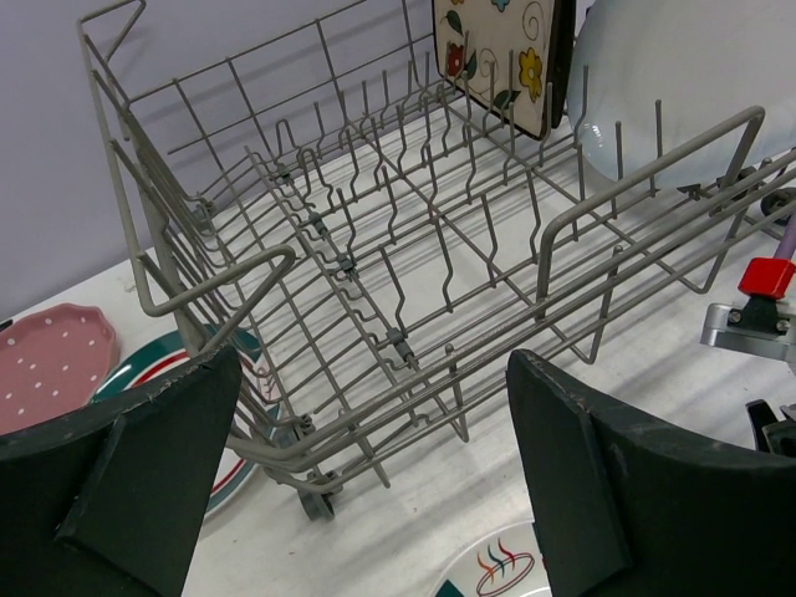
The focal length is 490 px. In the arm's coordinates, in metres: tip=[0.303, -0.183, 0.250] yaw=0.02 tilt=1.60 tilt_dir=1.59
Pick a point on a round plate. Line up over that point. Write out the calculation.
Round plate: at (504, 565)
Going straight down, the gripper lands at: (450, 557)
Error right in the image ≈ 0.035 m
Error up in the image ≈ -0.010 m
Image right, in the arm's axes = (cos(yaw), sin(yaw)) = (cos(0.02), sin(0.02)) = (1.000, 0.020)
Image up, in the arm's axes = (-sin(yaw), cos(yaw)) = (-0.020, 1.000)
Move = error right * image right + error up * image up = 0.035 * (1.000, 0.020) + (-0.010) * (-0.020, 1.000) = (0.035, -0.009) m
Target = tip + move = (0.303, -0.183) + (0.035, -0.009) = (0.338, -0.192) m
Length of the move = sqrt(0.035^2 + (-0.009)^2) = 0.036 m
Lined up before the move (within 0.02 m)? 0.036 >= 0.02, so no
